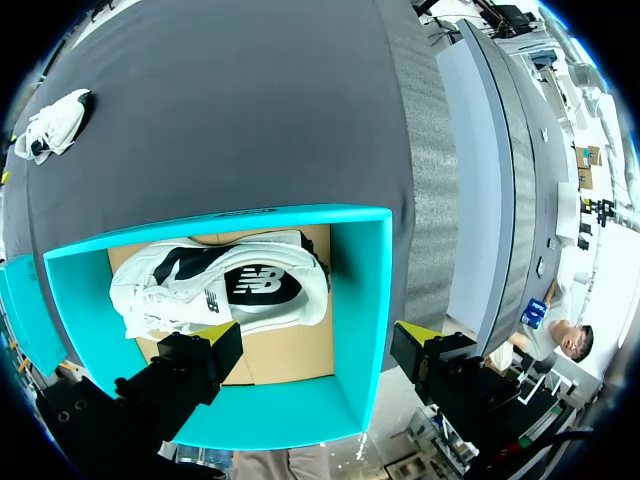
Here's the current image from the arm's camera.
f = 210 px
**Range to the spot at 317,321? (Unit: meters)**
Roughly 0.162 m.

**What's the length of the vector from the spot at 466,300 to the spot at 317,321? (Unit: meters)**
Roughly 0.741 m.

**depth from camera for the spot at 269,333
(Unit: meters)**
Roughly 0.287 m.

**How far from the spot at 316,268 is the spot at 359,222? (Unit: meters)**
Roughly 0.055 m.

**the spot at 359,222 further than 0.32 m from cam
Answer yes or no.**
No.

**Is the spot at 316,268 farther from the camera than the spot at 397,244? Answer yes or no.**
No.

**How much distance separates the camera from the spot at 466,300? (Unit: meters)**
Roughly 0.631 m.

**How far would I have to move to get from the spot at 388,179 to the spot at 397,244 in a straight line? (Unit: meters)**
Roughly 0.099 m.

